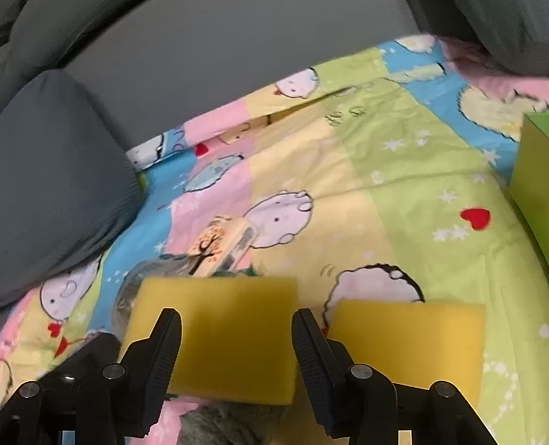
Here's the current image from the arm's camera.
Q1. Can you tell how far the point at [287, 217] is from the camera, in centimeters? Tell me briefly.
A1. In camera coordinates, the point at [287, 217] has a depth of 27.8 cm.

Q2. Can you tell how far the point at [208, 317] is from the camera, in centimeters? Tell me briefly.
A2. In camera coordinates, the point at [208, 317] has a depth of 13.6 cm.

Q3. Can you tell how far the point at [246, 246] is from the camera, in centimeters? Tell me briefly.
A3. In camera coordinates, the point at [246, 246] has a depth of 27.2 cm.

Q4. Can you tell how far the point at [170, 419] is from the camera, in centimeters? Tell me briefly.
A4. In camera coordinates, the point at [170, 419] has a depth of 17.8 cm.

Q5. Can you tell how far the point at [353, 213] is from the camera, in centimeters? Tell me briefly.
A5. In camera coordinates, the point at [353, 213] has a depth of 24.6 cm.

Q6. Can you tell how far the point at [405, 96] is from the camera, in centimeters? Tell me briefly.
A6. In camera coordinates, the point at [405, 96] has a depth of 34.0 cm.

